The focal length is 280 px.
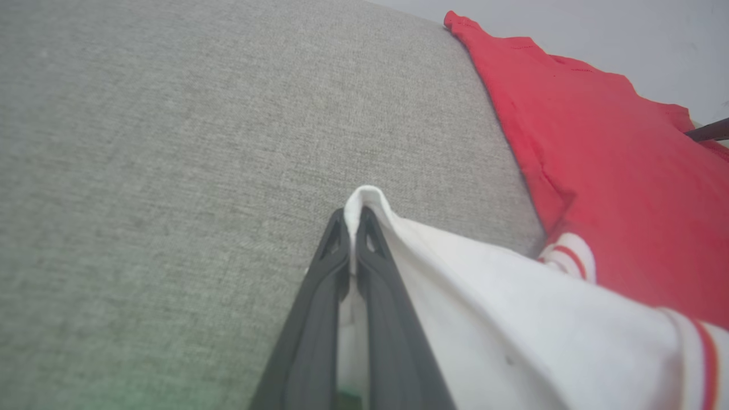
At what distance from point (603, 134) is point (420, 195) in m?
0.183

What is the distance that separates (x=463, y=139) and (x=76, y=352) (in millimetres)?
168

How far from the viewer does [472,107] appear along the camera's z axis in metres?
0.174

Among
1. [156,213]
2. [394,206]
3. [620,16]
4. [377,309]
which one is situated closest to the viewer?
[377,309]

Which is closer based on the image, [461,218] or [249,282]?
[249,282]

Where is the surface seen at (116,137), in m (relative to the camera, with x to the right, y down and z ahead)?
(-0.092, -0.021, 0.100)

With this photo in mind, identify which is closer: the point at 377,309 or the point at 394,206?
the point at 377,309

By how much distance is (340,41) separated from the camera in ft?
0.610

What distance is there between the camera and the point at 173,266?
3.20 inches

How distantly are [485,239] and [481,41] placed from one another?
220 millimetres

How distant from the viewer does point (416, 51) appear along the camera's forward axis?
207 mm

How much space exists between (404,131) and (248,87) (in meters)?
0.079

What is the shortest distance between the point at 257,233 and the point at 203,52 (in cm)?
11.1

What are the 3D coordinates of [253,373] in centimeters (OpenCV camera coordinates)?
(-2.9, 4.8, 7.2)

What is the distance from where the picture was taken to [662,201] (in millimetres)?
166

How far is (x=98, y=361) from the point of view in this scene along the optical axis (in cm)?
6.5

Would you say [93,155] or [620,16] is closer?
[93,155]

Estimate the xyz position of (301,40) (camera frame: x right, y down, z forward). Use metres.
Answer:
(-0.039, -0.097, 0.172)

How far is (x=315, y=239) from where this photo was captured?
0.317ft

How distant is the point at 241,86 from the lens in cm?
13.2

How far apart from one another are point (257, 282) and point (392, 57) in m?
0.169

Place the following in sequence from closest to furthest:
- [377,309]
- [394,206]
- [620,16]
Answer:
[377,309] < [394,206] < [620,16]

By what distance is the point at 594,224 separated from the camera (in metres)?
0.131
